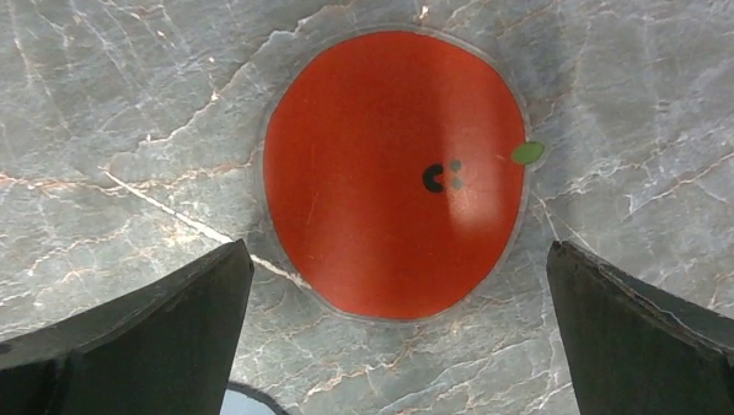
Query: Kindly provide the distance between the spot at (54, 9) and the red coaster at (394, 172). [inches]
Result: 4 in
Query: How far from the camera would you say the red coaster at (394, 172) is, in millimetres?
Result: 156 mm
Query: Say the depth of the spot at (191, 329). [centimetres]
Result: 11 cm
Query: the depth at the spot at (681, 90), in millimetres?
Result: 150 mm
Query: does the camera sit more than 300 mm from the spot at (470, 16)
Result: no
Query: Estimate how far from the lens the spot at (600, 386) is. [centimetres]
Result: 11 cm
